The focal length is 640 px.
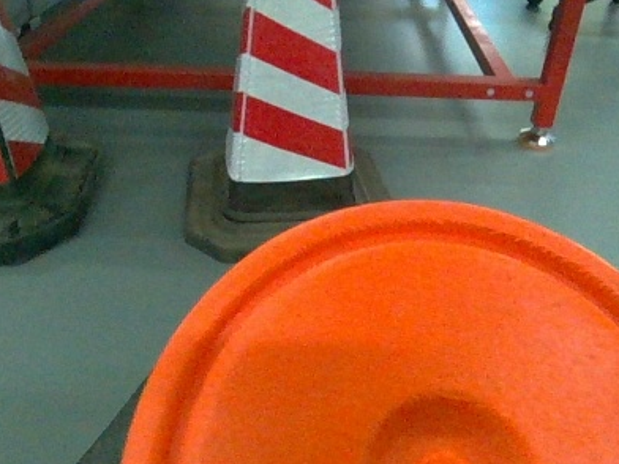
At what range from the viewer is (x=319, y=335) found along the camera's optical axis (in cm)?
8.5

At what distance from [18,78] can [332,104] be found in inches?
20.84

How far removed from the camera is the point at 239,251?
1.023m

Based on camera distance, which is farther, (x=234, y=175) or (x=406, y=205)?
(x=234, y=175)

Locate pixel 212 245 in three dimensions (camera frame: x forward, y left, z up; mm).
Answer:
(1037, 159, -21)

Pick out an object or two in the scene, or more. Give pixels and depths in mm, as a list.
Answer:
- orange round capacitor (444, 387): 81 mm

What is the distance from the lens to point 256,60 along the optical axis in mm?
959

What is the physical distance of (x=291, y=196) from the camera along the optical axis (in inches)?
42.15

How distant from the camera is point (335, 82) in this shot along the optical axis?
39.10 inches

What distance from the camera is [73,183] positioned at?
1109 millimetres

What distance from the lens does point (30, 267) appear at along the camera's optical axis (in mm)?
1017

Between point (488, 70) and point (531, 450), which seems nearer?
point (531, 450)

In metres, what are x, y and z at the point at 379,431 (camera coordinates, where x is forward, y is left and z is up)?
(0.081, -0.009, -0.025)

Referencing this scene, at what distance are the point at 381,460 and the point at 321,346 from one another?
1.6cm

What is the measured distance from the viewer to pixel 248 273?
86mm

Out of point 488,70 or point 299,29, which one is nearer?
point 299,29

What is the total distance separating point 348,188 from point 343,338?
1.002 m
